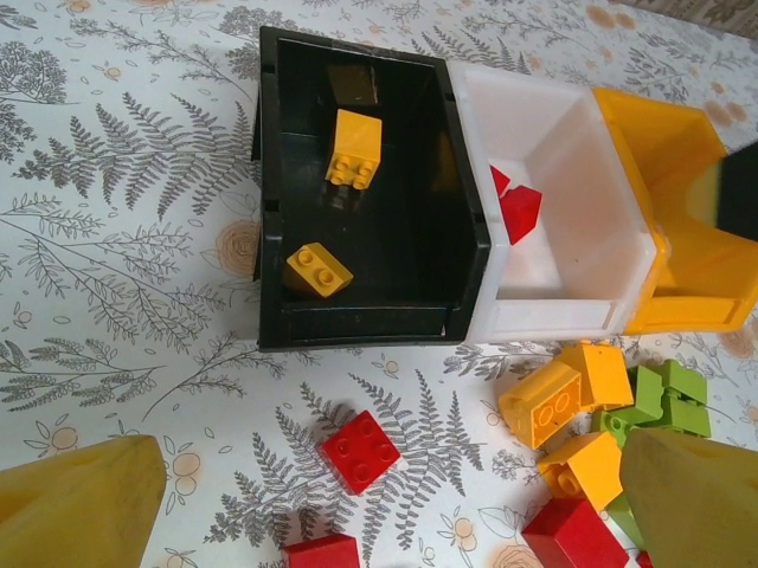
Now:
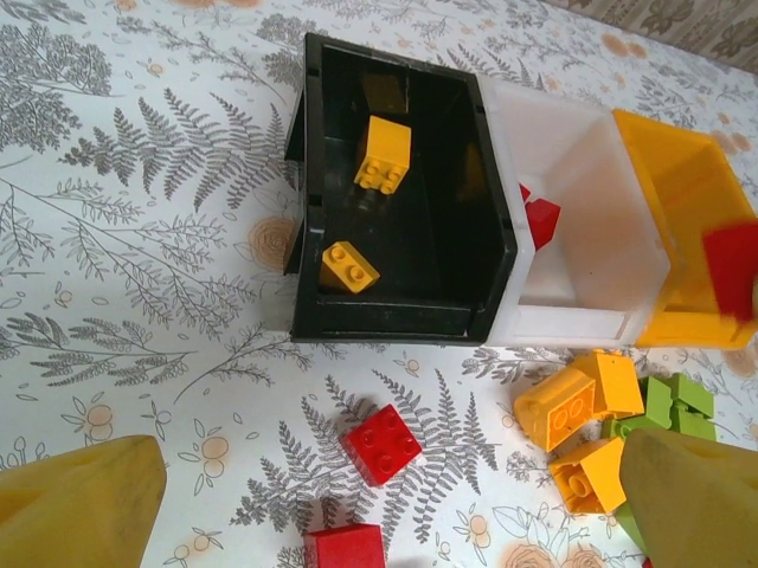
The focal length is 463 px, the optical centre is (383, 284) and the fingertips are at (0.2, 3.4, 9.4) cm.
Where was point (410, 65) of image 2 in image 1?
[373, 54]
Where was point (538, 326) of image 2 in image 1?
[519, 320]
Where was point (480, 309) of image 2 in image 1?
[455, 307]
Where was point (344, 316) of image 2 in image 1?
[312, 323]
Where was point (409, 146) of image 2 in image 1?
[379, 139]
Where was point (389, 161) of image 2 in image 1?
[358, 156]
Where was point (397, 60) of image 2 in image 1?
[359, 50]
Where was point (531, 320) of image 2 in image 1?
[511, 314]
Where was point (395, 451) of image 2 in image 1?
[372, 459]
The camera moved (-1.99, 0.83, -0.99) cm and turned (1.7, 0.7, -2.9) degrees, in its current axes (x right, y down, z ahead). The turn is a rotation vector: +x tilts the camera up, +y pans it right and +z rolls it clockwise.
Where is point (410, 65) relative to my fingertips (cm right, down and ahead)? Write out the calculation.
Match in image 1: (373, 54)
Lens distortion: small
Without the rotation = (373, 54) rotated by (-1.7, -0.7, 2.9) degrees = (379, 70)
Parallax in x = 379 - 410 = -31 px
Pixels from centre = 379 - 383 = -4 px
Depth = (focal length × move right - pixels from centre × move ahead) / parallax = (463 × (-1.99) - (-4) × (-0.99)) / (-31) = (-921.37 - 3.96) / (-31) = -925.33 / (-31) = 29.8 cm
Right of the camera = (x - centre x) × depth / focal length = (410 - 383) × 29.8 / 463 = 1.7 cm
Down from the camera = (y - centre y) × depth / focal length = (65 - 284) × 29.8 / 463 = -14.1 cm
From the fingertips = (right, down, depth) - fingertips = (1.7, -14.1, 29.8) - (0.2, 3.4, 9.4) = (1.5, -17.5, 20.4) cm
Would closing now pinch that exact spot? no
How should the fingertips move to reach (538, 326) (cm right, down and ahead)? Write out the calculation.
Match in image 1: (519, 320)
Lens distortion: small
Without the rotation = (519, 320) rotated by (-1.7, -0.7, 2.9) degrees = (511, 340)
Parallax in x = 511 - 538 = -27 px
Pixels from centre = 511 - 383 = 128 px
Depth = (focal length × move right - pixels from centre × move ahead) / parallax = (463 × (-1.99) - 128 × (-0.99)) / (-27) = (-921.37 - (-126.72)) / (-27) = -794.65 / (-27) = 29.4 cm
Right of the camera = (x - centre x) × depth / focal length = (538 - 383) × 29.4 / 463 = 9.8 cm
Down from the camera = (y - centre y) × depth / focal length = (326 - 284) × 29.4 / 463 = 2.7 cm
From the fingertips = (right, down, depth) - fingertips = (9.8, 2.7, 29.4) - (0.2, 3.4, 9.4) = (9.6, -0.7, 20.0) cm
Would closing now pinch that exact spot? no
